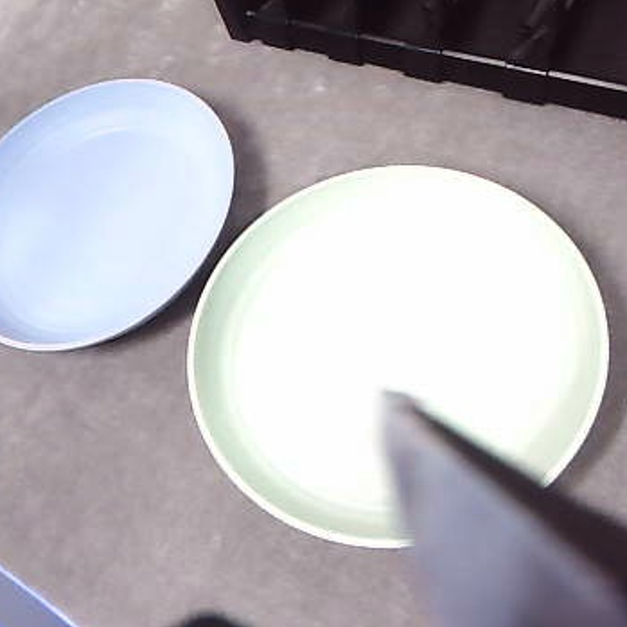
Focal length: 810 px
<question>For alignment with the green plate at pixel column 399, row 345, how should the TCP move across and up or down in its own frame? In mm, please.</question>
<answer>It's 103 mm right and 122 mm down.</answer>
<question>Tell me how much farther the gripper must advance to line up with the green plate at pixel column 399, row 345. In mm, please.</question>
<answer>Around 253 mm to go.</answer>
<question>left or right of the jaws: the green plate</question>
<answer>I'd say right.</answer>
